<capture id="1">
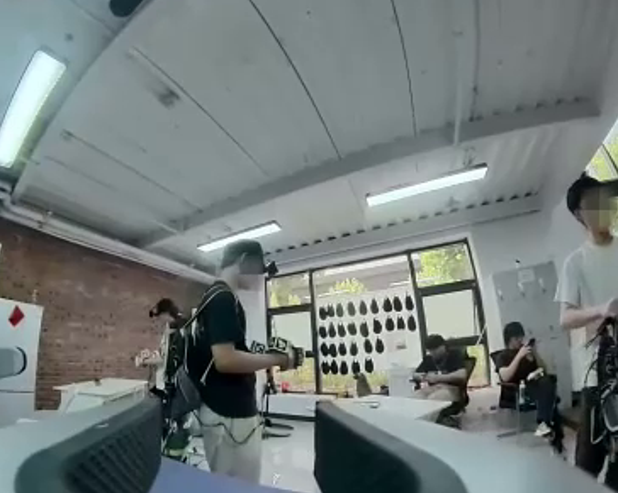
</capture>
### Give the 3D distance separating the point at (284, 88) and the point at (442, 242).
~3.55m

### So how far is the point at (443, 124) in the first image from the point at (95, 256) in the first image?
~4.56m

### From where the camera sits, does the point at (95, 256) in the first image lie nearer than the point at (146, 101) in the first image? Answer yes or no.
No

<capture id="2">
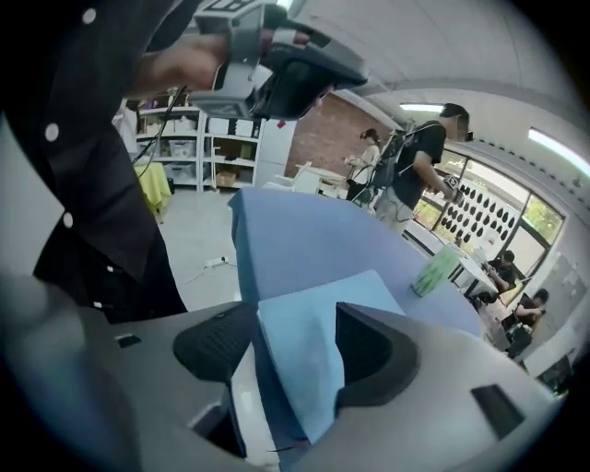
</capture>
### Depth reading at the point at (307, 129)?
~2.83m

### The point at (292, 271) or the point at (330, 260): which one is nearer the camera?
The point at (292, 271)

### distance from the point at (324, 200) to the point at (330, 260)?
~0.42m

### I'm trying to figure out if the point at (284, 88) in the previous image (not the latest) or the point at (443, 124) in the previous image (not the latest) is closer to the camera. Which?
The point at (284, 88) in the previous image (not the latest)

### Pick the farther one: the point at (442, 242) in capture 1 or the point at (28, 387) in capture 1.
The point at (442, 242) in capture 1

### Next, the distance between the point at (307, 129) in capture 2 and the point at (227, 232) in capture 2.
~2.96m

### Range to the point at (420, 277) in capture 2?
~0.24m

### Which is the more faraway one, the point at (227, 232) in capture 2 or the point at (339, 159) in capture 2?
The point at (339, 159) in capture 2

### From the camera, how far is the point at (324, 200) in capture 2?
~0.64m

